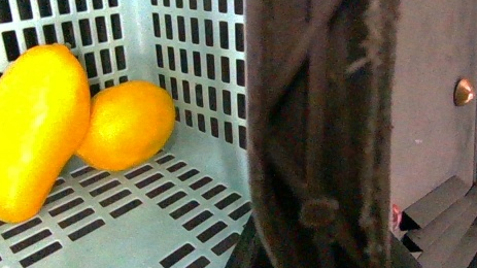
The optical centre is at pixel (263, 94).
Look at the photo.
Q: How many millimeters is the small bright yellow oval lemon from the camera along each axis? The axes are x right, y down, z forward; give signed x, y, z.
A: (-103, 24, 314)
Q: What are the coordinates, in millimeters, of the plump yellow-orange mango in a camera-centered frame with axes x right, y down, z forward?
A: (-155, 25, 265)
